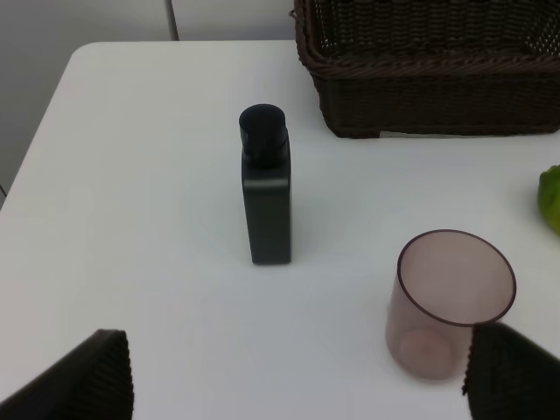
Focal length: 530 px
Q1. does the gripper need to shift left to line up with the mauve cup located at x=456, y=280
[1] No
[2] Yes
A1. [1] No

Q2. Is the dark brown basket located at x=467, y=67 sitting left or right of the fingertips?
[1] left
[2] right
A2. [2] right

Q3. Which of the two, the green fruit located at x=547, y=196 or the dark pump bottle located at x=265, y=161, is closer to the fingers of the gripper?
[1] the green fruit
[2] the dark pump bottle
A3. [2] the dark pump bottle

